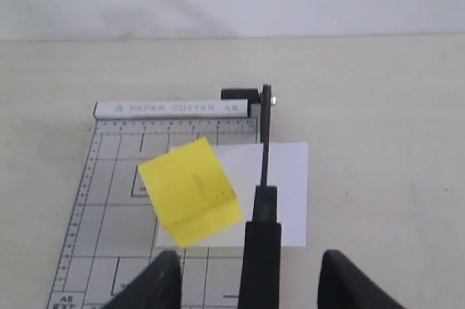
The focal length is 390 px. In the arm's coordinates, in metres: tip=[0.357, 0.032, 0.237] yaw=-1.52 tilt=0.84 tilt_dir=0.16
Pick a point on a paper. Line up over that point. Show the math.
Paper: pixel (193, 196)
Going straight down, the gripper lands at: (264, 308)
Offset right in the image ≈ -0.059 m
Offset up in the image ≈ 0.094 m
Image right, in the arm's axes = (cos(yaw), sin(yaw)) = (cos(-1.52), sin(-1.52)) = (0.051, -0.999)
Image up, in the arm's axes = (-sin(yaw), cos(yaw)) = (0.999, 0.051)
Move = offset right · image right + offset up · image up = -0.059 · (0.051, -0.999) + 0.094 · (0.999, 0.051) = (0.091, 0.064) m
New position = tip + move = (0.357, 0.032) + (0.091, 0.064) = (0.448, 0.096) m
Length of the move = √(0.091² + 0.064²) = 0.111 m
Lined up to begin with (within 0.02 m)? 0.111 ≥ 0.02, so no
